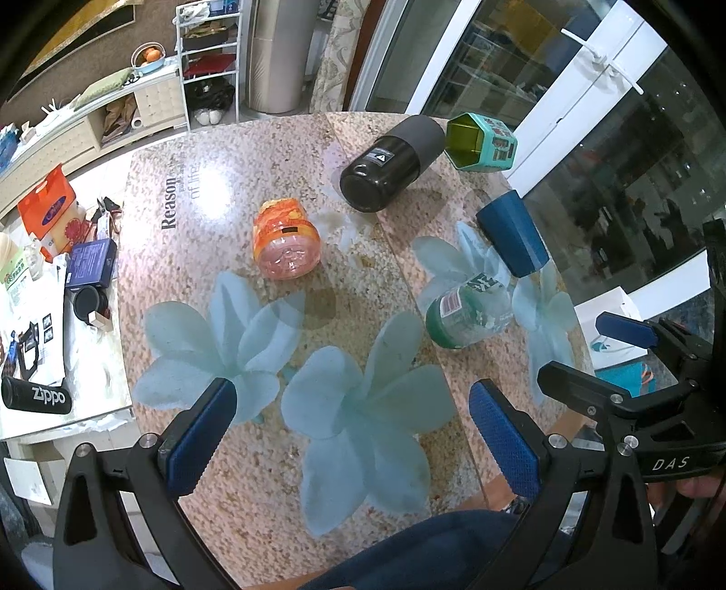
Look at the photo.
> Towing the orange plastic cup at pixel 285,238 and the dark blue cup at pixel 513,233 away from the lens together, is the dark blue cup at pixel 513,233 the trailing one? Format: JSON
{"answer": "no"}
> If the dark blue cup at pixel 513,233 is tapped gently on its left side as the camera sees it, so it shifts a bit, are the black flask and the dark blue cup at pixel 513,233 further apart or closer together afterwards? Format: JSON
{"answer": "further apart"}
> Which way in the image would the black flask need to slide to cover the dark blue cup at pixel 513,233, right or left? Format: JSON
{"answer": "right"}
